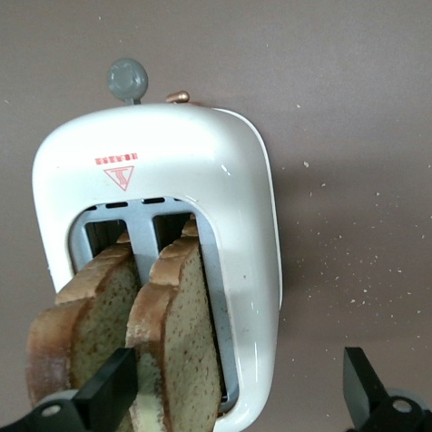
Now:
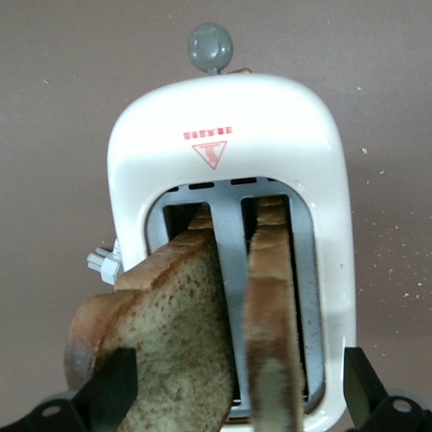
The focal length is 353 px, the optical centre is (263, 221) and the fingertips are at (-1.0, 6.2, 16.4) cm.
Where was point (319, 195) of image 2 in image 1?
[220, 212]
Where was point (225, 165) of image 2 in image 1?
[134, 187]
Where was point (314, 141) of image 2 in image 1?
[211, 164]
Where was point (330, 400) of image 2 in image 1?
[244, 400]
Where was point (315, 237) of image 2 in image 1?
[218, 250]
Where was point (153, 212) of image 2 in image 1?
[76, 229]
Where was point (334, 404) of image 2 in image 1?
[249, 404]
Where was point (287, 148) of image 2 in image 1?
[187, 171]
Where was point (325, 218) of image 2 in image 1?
[226, 232]
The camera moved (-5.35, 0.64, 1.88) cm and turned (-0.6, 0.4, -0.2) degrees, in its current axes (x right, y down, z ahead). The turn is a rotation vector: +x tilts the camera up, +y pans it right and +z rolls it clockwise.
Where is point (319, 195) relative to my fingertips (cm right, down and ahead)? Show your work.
In image 1: (220, 212)
Lens distortion: small
Without the rotation = (220, 212) rotated by (0.6, -0.4, 0.2) degrees = (218, 208)
Parallax in x = 218 − 319 = -101 px
Pixels from centre = 218 − 263 = -45 px
Depth = (focal length × move right − pixels from centre × move ahead) ÷ parallax = (353 × (-5.35) − (-45) × 1.88) ÷ (-101) = (-1888.55 − (-84.6)) ÷ (-101) = -1803.95 ÷ (-101) = 17.9 cm
Right of the camera = (x − centre x) × depth ÷ focal length = (319 − 263) × 17.9 ÷ 353 = 2.8 cm
Down from the camera = (y − centre y) × depth ÷ focal length = (195 − 221) × 17.9 ÷ 353 = -1.3 cm
From the fingertips = (right, down, depth) − fingertips = (2.8, -1.3, 17.9) − (-1.0, 6.2, 16.4) = (3.8, -7.5, 1.5) cm
Between the fingers? no
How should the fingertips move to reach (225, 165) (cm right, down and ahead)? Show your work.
In image 1: (134, 187)
Lens distortion: small
Without the rotation = (134, 187) rotated by (0.6, -0.4, 0.2) degrees = (131, 183)
Parallax in x = 131 − 225 = -94 px
Pixels from centre = 131 − 263 = -132 px
Depth = (focal length × move right − pixels from centre × move ahead) ÷ parallax = (353 × (-5.35) − (-132) × 1.88) ÷ (-94) = (-1888.55 − (-248.16)) ÷ (-94) = -1640.39 ÷ (-94) = 17.5 cm
Right of the camera = (x − centre x) × depth ÷ focal length = (225 − 263) × 17.5 ÷ 353 = -1.9 cm
Down from the camera = (y − centre y) × depth ÷ focal length = (165 − 221) × 17.5 ÷ 353 = -2.8 cm
From the fingertips = (right, down, depth) − fingertips = (-1.9, -2.8, 17.5) − (-1.0, 6.2, 16.4) = (-0.9, -9.0, 1.1) cm
Between the fingers? no
